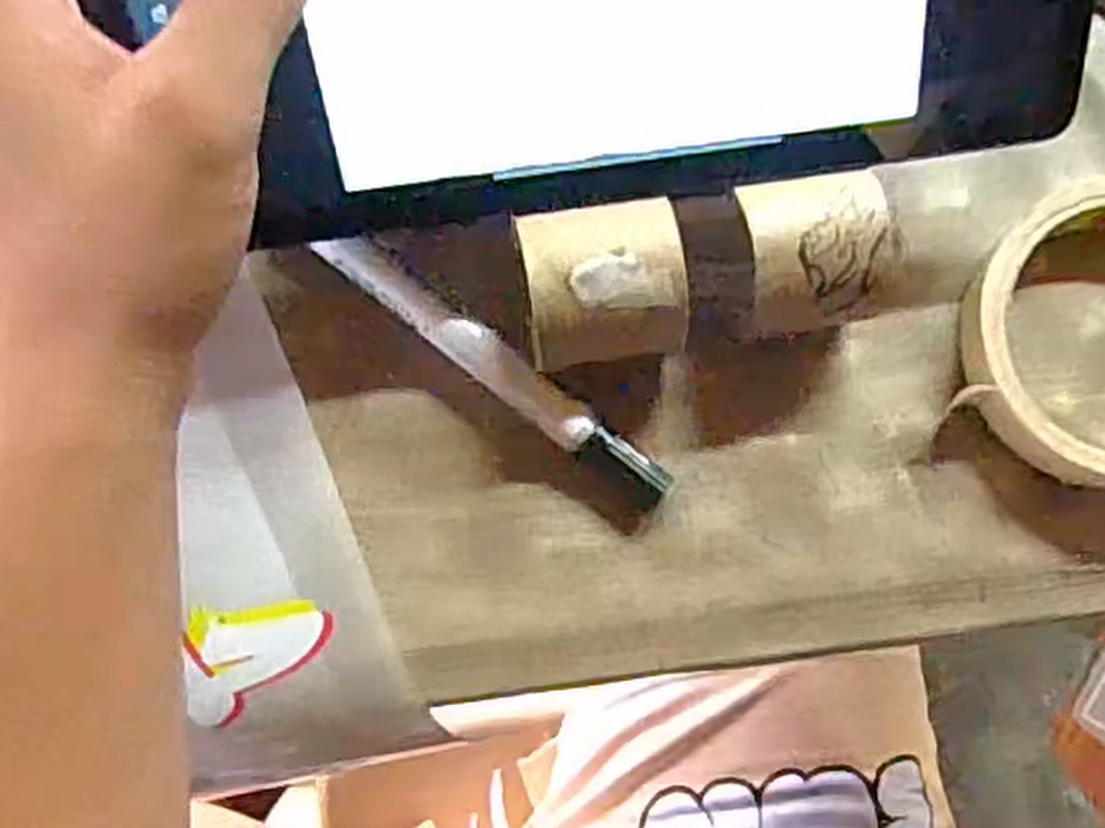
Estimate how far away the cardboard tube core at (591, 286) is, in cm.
29.7
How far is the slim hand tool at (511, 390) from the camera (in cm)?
30.9
